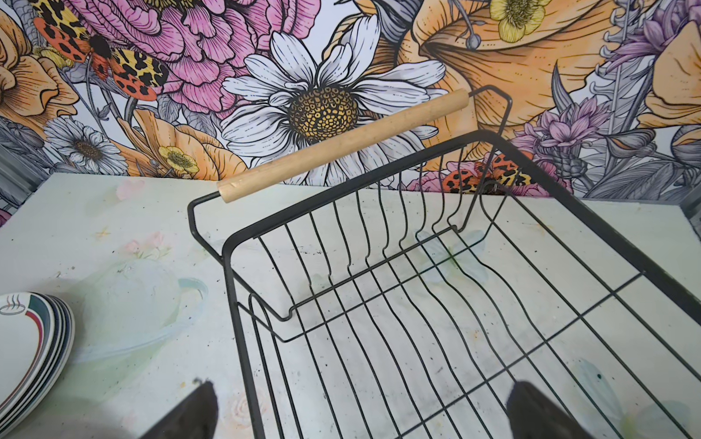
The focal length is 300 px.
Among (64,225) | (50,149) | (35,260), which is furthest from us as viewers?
(50,149)

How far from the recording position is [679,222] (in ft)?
1.326

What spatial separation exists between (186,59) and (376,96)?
0.246 metres

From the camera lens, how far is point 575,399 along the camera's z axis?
11.78 inches

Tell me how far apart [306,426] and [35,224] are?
1.917 feet

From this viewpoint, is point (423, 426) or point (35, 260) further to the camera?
point (35, 260)

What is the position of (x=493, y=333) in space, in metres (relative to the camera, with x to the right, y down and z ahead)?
(0.173, 0.129, 0.347)

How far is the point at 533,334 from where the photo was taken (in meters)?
0.341

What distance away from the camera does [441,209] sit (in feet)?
1.492

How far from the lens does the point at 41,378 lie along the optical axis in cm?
34.4

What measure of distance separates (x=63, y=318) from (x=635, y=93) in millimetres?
744

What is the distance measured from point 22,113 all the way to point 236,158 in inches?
13.52

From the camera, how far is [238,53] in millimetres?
378

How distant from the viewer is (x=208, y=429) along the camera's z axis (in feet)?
0.266

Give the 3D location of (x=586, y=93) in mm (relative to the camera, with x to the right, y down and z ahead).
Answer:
(283, -141, 347)

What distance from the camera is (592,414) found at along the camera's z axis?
0.290 metres

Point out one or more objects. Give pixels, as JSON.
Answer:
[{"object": "black wire dish rack", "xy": [244, 356]}]

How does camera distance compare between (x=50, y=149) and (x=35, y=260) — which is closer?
(x=35, y=260)
